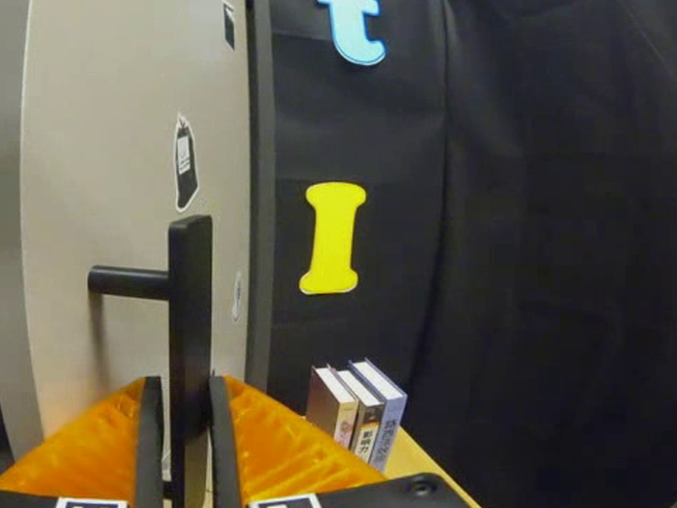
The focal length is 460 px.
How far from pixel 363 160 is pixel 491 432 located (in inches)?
33.52

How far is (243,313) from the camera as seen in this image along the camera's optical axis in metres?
0.42

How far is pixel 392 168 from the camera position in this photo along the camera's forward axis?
1.13 meters

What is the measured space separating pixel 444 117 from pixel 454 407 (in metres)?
0.87

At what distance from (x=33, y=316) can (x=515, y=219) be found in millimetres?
1065

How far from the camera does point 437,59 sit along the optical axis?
115.4 cm

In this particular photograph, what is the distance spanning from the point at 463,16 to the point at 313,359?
1.11 meters

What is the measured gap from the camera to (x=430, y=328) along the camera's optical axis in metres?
1.24

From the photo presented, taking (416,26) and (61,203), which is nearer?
(61,203)

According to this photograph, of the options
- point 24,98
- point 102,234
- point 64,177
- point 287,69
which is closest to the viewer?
point 24,98

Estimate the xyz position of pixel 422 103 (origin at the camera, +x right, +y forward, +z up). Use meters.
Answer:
(0.245, 1.145, 0.432)

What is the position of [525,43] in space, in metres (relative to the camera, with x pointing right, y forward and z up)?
(0.495, 0.923, 0.516)

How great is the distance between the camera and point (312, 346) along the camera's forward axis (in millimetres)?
1145

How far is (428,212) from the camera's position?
119.7 centimetres

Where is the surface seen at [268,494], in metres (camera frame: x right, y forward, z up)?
(-0.009, 0.081, -0.056)

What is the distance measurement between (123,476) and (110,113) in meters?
0.12

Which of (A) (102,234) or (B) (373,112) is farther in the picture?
(B) (373,112)

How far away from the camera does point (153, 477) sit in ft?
0.27

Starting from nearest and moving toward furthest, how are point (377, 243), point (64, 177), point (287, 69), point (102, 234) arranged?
point (64, 177)
point (102, 234)
point (287, 69)
point (377, 243)

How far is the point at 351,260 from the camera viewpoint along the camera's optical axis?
1135 mm

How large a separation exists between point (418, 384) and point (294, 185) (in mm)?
731

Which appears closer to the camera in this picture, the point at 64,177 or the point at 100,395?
the point at 64,177

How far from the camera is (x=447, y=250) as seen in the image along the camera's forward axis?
1204mm
